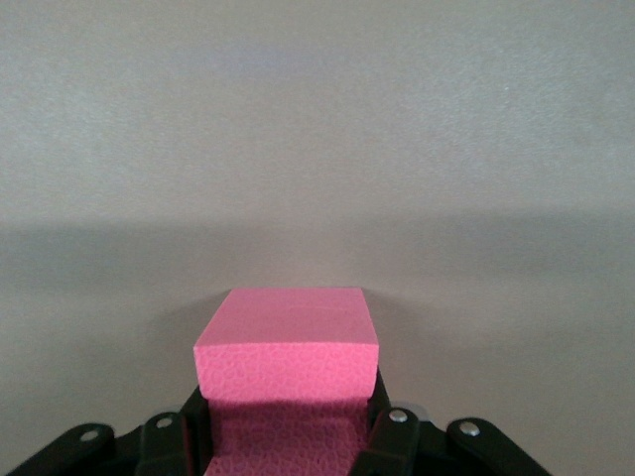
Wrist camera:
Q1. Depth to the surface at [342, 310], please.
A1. roughly 14.4 cm

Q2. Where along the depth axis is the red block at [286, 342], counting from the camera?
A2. roughly 11.7 cm

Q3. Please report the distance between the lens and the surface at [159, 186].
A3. roughly 17.0 cm

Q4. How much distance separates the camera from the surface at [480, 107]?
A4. roughly 16.8 cm

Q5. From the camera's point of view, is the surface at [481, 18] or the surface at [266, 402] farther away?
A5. the surface at [481, 18]

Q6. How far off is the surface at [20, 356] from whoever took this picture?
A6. roughly 18.3 cm

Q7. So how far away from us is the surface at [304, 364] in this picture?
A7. roughly 11.9 cm

